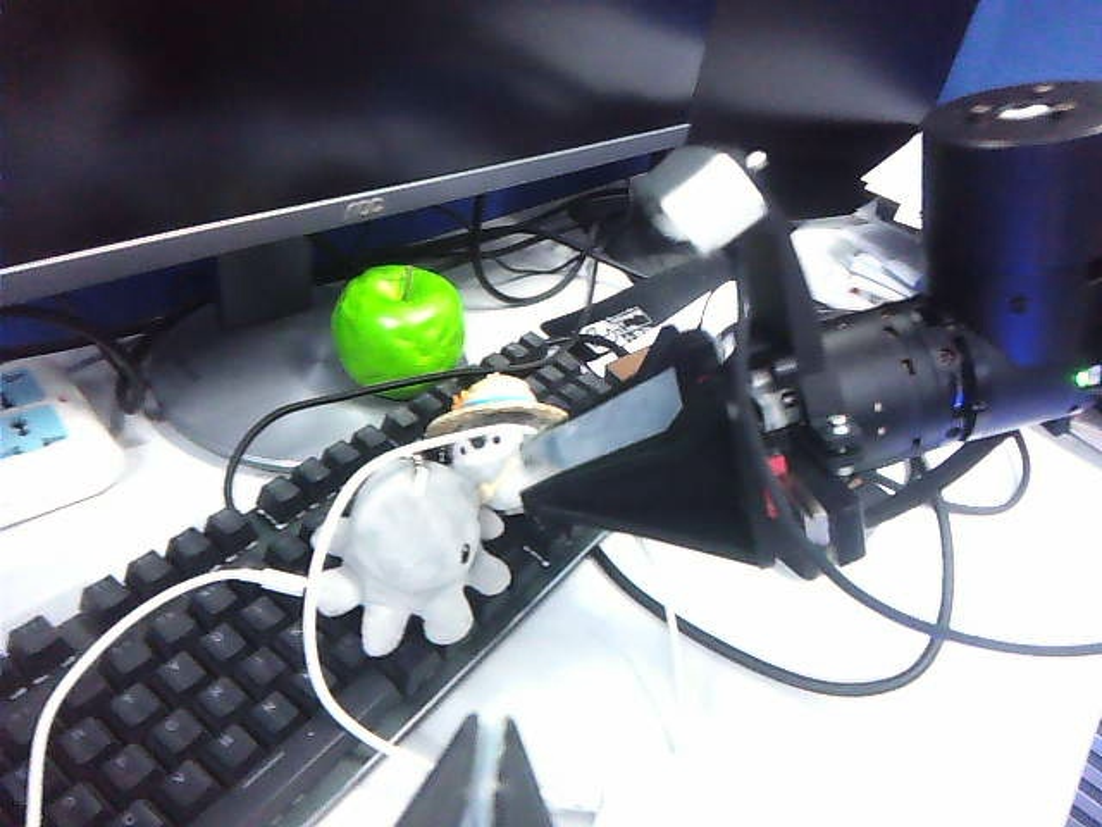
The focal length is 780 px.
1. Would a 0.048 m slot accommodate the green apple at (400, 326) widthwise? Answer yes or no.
No.
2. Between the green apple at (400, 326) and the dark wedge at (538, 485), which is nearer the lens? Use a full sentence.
Between the dark wedge at (538, 485) and the green apple at (400, 326), the lens is nearest to the dark wedge.
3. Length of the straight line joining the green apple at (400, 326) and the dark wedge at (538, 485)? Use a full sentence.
The 3D distance between the green apple at (400, 326) and the dark wedge at (538, 485) comes to 8.3 in.
